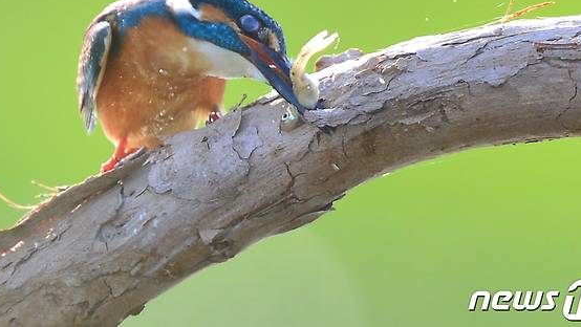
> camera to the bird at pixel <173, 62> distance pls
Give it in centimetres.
62.1
